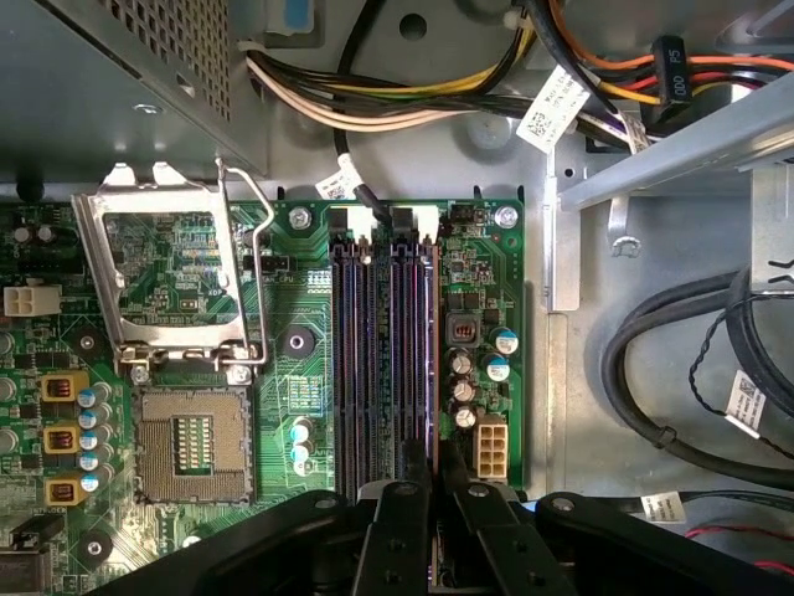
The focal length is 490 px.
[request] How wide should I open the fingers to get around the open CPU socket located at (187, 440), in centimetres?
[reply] 4.1 cm
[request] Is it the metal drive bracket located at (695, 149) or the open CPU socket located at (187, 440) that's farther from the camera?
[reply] the open CPU socket
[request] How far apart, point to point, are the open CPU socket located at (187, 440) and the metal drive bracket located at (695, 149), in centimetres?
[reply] 17.5 cm
